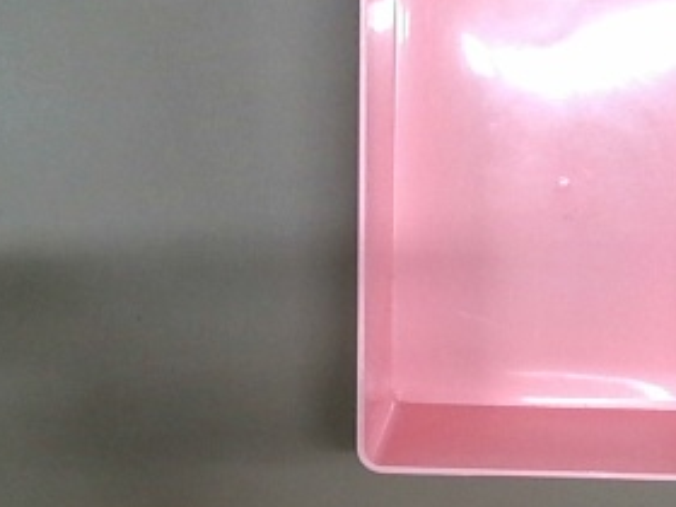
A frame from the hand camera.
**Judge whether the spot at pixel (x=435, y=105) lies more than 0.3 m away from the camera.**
yes

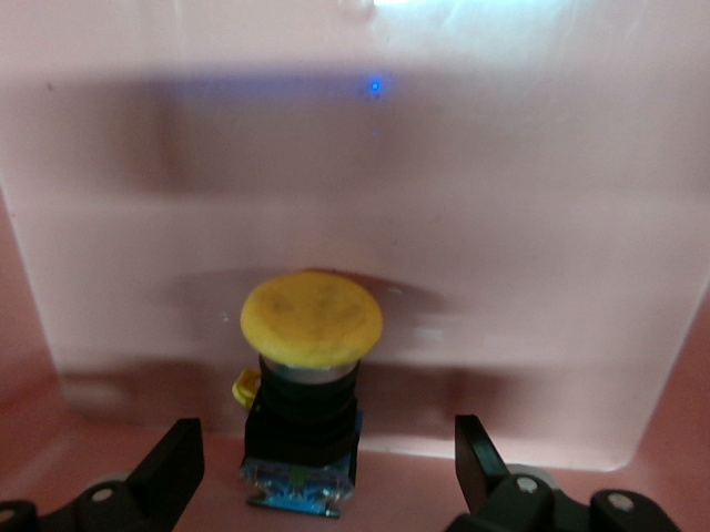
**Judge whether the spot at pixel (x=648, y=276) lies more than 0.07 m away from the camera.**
yes

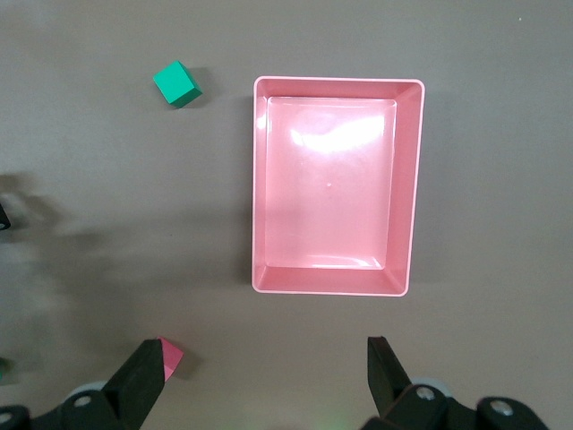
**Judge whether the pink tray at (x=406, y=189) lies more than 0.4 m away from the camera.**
yes

